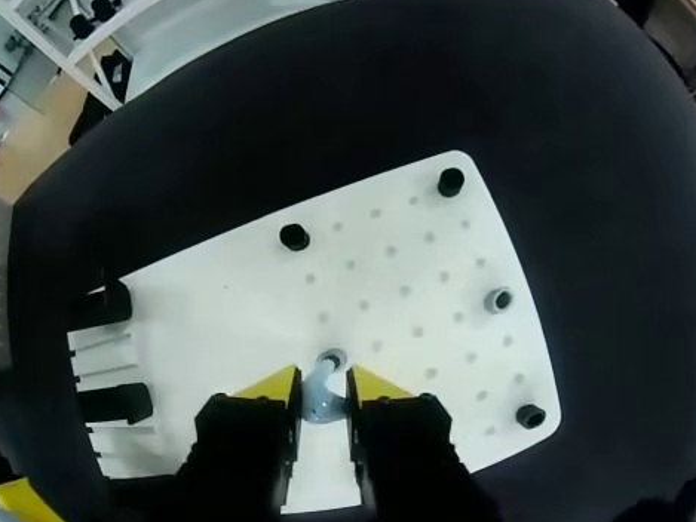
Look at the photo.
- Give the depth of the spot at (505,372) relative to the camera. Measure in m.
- Its depth is about 0.130m.
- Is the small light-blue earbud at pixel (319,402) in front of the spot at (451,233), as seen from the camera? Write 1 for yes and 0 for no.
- 1
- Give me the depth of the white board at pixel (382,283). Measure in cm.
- Close to 14.6cm.
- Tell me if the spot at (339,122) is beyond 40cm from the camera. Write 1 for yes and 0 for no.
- 0
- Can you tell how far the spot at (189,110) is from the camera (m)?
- Looks like 0.195m.
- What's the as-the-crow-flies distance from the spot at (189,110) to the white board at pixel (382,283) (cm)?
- approx 19.0cm
